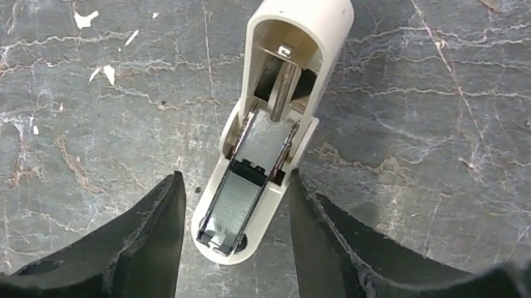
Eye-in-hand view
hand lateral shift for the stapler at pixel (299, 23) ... 0.016 metres to the right.
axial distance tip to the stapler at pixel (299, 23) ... 0.010 metres.
